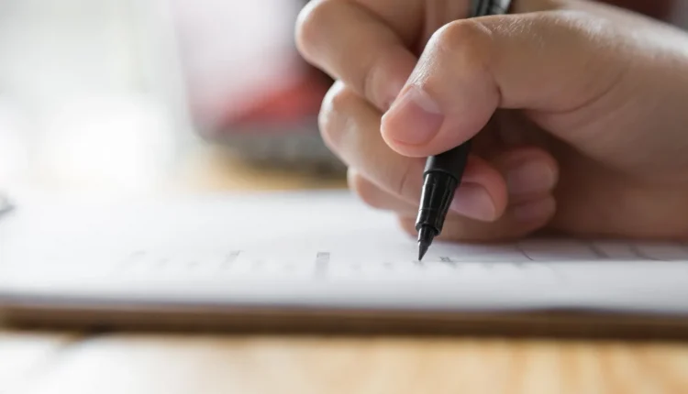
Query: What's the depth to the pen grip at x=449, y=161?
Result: ~22.9 centimeters
